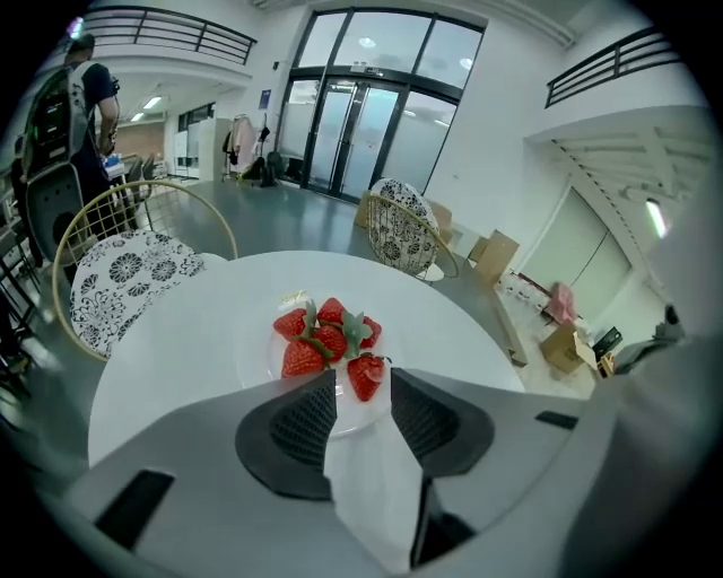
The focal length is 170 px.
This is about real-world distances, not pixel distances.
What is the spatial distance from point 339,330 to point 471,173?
3.379m

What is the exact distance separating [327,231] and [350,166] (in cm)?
182.0

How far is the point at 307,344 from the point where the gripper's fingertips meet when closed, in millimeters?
53

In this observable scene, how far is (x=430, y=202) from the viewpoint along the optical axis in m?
2.455

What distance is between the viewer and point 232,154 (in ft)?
8.506

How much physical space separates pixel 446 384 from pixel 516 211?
12.261 feet

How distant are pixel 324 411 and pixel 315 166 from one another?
164.82 inches

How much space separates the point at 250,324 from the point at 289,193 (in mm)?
3840

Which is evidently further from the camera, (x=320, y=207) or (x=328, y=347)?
(x=320, y=207)

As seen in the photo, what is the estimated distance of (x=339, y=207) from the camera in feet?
10.233

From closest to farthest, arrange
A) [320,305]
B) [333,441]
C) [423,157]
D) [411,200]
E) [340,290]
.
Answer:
[333,441], [320,305], [340,290], [411,200], [423,157]

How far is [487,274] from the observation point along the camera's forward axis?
2.880m

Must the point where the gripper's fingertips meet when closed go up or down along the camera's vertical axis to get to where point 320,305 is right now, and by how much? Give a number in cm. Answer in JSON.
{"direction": "up", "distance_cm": 3.3}

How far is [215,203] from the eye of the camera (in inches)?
81.02

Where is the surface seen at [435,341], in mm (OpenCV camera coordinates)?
(93, 70, 207)

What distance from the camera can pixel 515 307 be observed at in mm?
2476

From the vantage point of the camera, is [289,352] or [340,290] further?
[340,290]

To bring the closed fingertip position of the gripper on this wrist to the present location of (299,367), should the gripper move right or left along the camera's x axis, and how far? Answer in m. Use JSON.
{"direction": "left", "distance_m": 0.054}

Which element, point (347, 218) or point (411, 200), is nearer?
point (411, 200)

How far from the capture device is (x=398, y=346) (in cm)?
17.8

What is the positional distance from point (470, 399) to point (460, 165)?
3388 millimetres

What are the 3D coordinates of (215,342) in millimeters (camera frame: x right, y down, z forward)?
(-138, 51, 125)

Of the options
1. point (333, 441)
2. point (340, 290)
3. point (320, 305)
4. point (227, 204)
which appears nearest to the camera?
point (333, 441)

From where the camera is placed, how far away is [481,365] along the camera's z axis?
195 millimetres

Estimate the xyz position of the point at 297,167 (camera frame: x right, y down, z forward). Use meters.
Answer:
(-1.502, -2.738, 3.267)

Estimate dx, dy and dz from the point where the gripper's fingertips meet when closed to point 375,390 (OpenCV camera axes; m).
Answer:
(0.002, 0.030, 0.017)

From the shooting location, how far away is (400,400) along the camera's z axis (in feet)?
0.285
